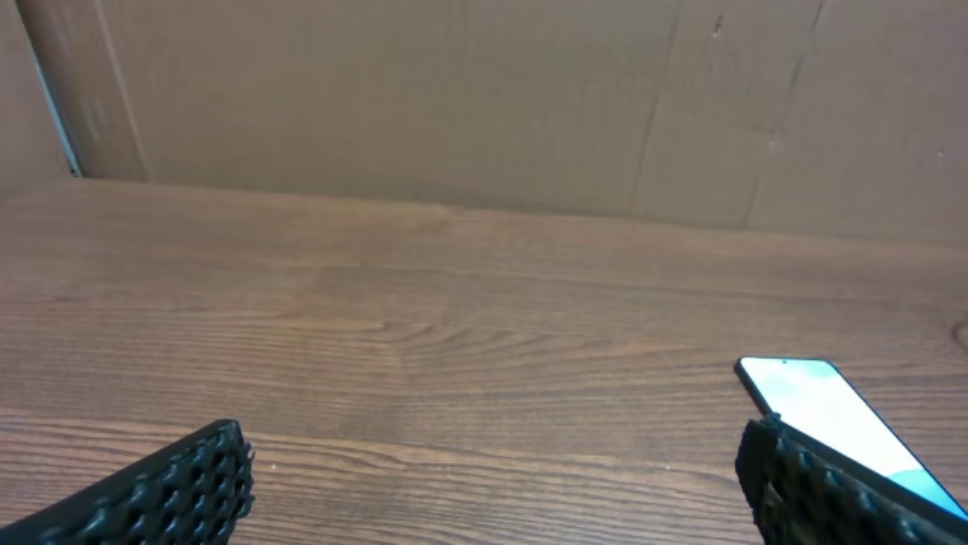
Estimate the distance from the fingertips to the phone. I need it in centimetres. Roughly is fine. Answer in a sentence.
The gap between the jaw tips and the phone is about 35 centimetres.
